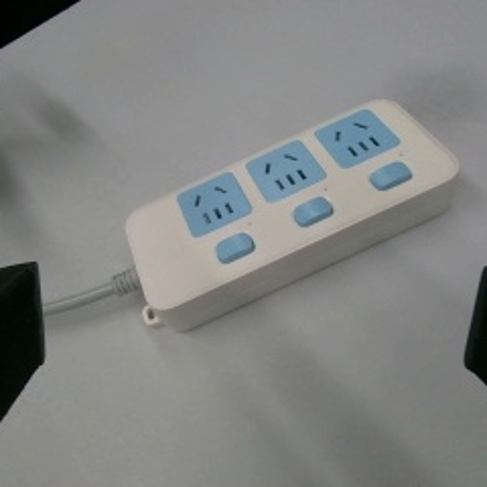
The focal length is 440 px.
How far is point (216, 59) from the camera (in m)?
0.366
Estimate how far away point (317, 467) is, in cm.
18.1
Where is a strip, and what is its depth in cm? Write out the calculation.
Pixel: (291, 210)
Endpoints: (140, 280), (436, 142)
Span in the image = √((436 − 140)² + (280 − 142)²) = 327 px
Physical span ≈ 16.4 cm
Distance from the camera = focal length × physical span / span in the image = 440 × 16.4 / 327 = 22.1 cm
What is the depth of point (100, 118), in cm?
36.4
